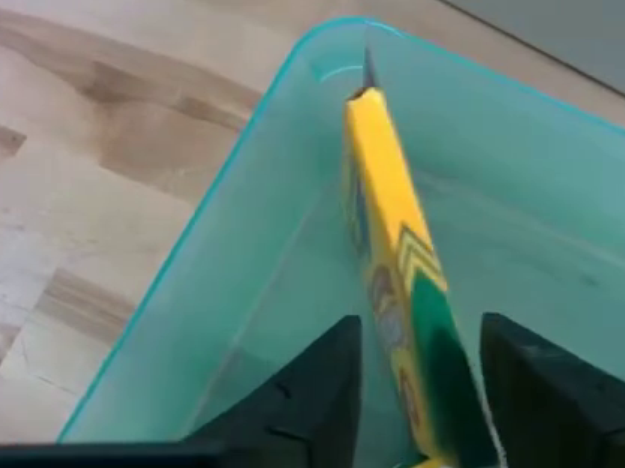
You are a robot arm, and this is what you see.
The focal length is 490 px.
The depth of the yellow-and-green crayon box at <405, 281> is 11 cm.
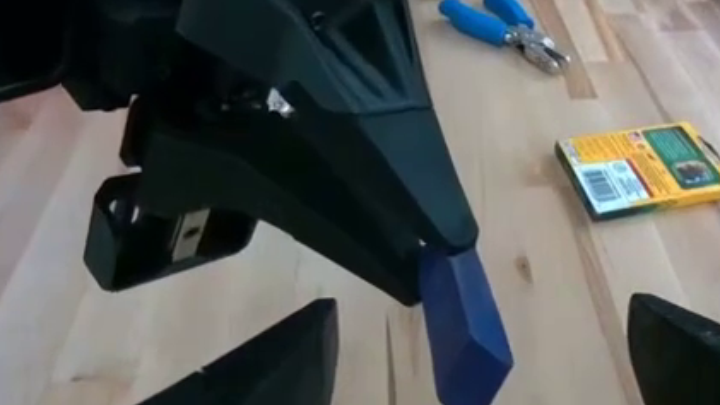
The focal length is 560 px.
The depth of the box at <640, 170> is 39 cm.
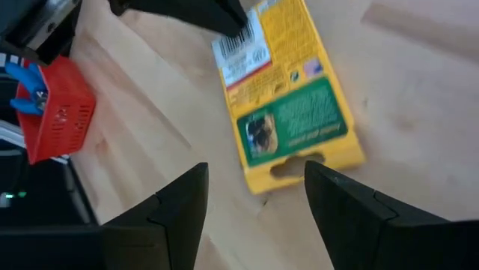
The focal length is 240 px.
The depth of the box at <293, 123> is 14 cm.
